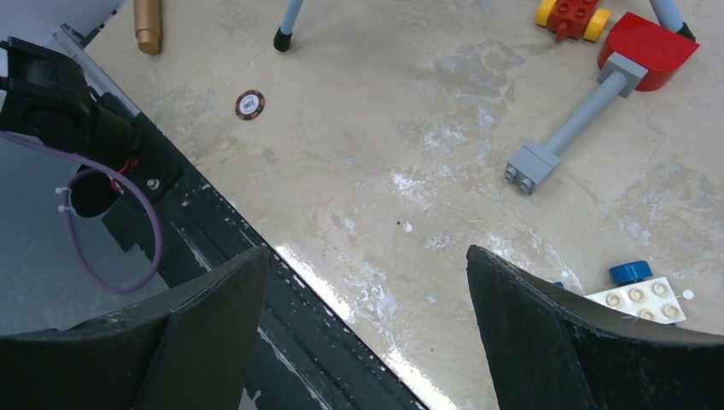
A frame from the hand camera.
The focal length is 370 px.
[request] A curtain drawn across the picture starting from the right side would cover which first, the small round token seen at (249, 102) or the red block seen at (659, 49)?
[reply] The red block.
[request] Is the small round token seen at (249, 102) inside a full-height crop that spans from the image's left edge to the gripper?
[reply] Yes.
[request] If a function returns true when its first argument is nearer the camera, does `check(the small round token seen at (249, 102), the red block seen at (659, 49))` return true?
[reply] No.
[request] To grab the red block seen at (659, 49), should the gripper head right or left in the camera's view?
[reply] Right.
